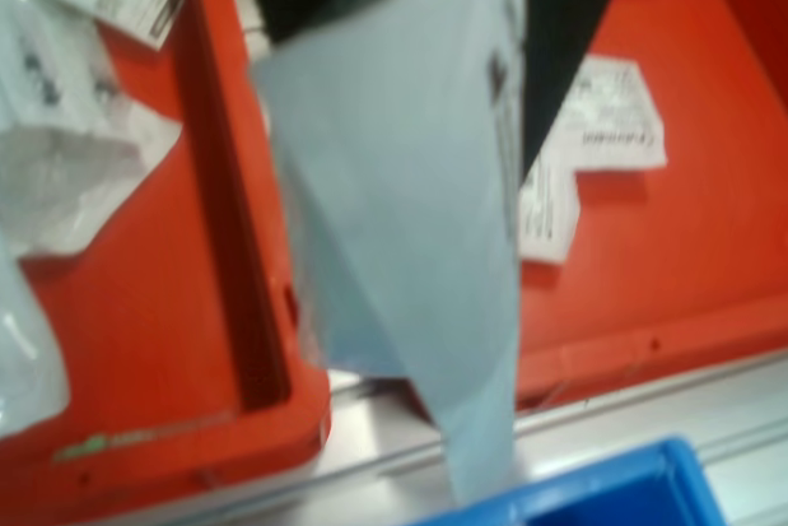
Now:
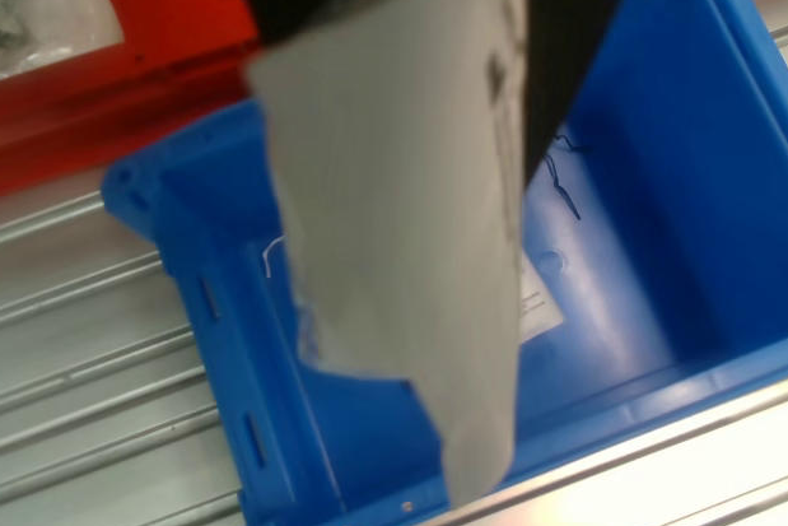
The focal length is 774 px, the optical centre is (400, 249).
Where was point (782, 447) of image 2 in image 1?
out of view
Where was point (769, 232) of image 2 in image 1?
out of view
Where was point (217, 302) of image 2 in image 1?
out of view
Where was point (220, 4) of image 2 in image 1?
[176, 364]
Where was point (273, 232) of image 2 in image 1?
out of view
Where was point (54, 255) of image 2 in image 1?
out of view
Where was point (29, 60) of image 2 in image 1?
out of view
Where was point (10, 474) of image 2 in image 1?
out of view
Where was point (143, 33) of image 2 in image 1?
[88, 390]
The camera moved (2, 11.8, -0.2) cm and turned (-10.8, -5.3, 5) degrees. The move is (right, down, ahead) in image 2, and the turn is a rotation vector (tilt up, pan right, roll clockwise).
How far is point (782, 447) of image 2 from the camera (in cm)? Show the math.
Match in image 1: out of view, so can't triangulate
Estimated depth ≈ 35.0 cm
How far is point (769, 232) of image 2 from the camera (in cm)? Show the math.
Match in image 1: out of view, so can't triangulate
Estimated depth ≈ 29.0 cm
